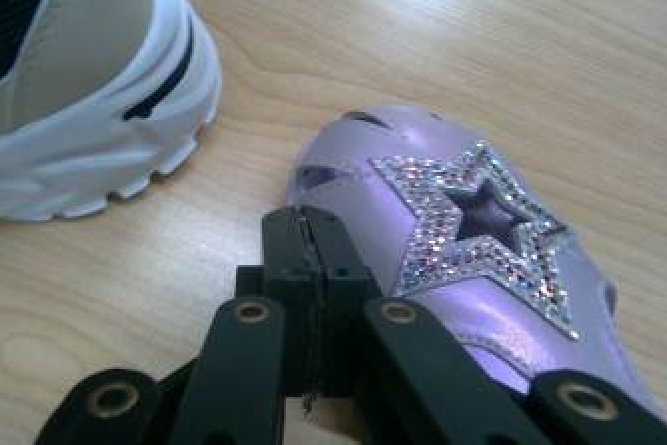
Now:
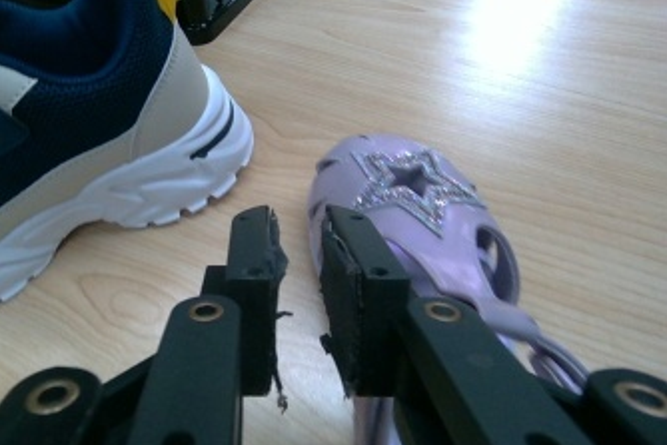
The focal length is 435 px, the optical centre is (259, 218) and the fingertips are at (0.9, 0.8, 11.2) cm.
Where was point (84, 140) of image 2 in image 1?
out of view
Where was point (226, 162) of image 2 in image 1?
[181, 120]
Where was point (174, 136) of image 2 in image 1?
[93, 85]
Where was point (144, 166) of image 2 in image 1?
[40, 137]
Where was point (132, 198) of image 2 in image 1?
[22, 186]
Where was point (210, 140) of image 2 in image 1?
[157, 87]
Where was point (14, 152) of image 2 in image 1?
out of view
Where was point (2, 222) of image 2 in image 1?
out of view
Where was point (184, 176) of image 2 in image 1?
[113, 148]
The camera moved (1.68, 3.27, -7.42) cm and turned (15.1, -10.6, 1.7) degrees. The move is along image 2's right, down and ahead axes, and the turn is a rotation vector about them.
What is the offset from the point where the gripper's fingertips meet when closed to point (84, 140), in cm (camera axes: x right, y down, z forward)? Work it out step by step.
Same point in image 1: out of view, so can't triangulate
Depth by eye ≈ 16.3 cm
Right of the camera = (x − centre x) × depth ÷ focal length = (84 − 259) × 16.3 ÷ 435 = -6.6 cm
Down from the camera = (y − centre y) × depth ÷ focal length = (140 − 218) × 16.3 ÷ 435 = -2.9 cm
Offset = (right, down, depth) − fingertips = (-6.6, -2.9, 16.3) − (0.9, 0.8, 11.2) = (-7.5, -3.7, 5.1) cm
Is that point where the fingertips would close? no
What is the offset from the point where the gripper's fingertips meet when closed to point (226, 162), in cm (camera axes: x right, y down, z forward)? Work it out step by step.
Same point in image 1: (181, 120)
Lens distortion: small
With the camera's turn undone = (181, 120) rotated by (-15.1, 10.6, -1.7) degrees = (262, 238)
Parallax in y = 238 − 162 = 76 px
Pixels from centre = 238 − 218 = 20 px
Depth = (focal length × move down − pixels from centre × move ahead) ÷ parallax = (435 × 3.27 − 20 × (-7.42)) ÷ 76 = (1422.45 − (-148.4)) ÷ 76 = 1570.85 ÷ 76 = 20.7 cm
Right of the camera = (x − centre x) × depth ÷ focal length = (226 − 259) × 20.7 ÷ 435 = -1.6 cm
Down from the camera = (y − centre y) × depth ÷ focal length = (162 − 218) × 20.7 ÷ 435 = -2.7 cm
Offset = (right, down, depth) − fingertips = (-1.6, -2.7, 20.7) − (0.9, 0.8, 11.2) = (-2.5, -3.5, 9.5) cm
Is that point where the fingertips would close? no
